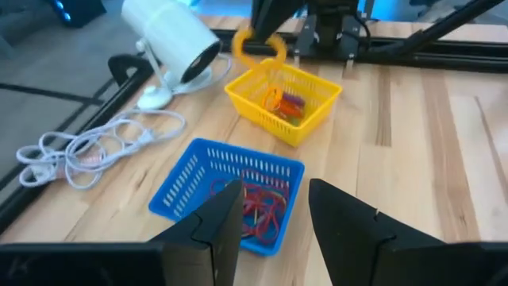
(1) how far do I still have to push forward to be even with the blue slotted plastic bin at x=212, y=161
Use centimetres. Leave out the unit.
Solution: 23.7
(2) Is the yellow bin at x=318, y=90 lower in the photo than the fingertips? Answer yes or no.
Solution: no
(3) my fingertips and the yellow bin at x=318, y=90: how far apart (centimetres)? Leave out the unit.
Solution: 33.7
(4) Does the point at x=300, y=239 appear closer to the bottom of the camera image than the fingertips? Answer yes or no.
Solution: yes
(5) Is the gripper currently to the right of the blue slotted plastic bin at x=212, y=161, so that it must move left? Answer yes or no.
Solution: yes
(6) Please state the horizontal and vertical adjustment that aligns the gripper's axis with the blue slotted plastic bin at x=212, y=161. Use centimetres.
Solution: left by 7.2 and down by 9.0
